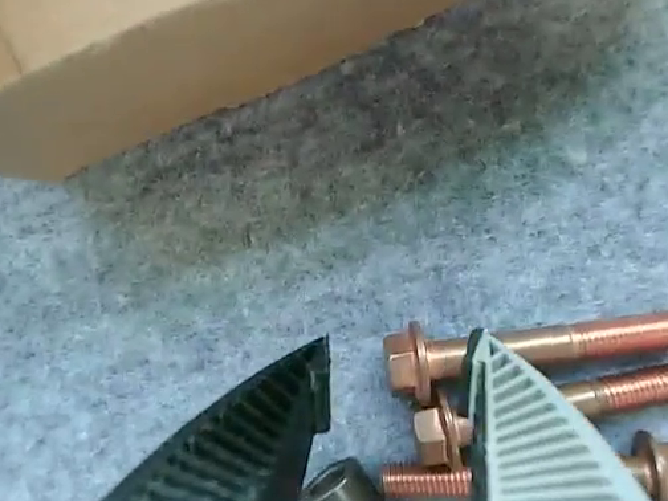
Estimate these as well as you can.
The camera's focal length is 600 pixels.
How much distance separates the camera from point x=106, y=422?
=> Estimated at 15.9 cm.
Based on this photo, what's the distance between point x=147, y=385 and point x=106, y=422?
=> Approximately 1.5 cm.
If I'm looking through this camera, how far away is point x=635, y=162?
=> It's about 14.5 cm away.
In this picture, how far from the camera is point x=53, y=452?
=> Depth: 16.0 cm.
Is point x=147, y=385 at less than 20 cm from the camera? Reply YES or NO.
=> YES
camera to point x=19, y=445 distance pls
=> Looks like 16.1 cm.
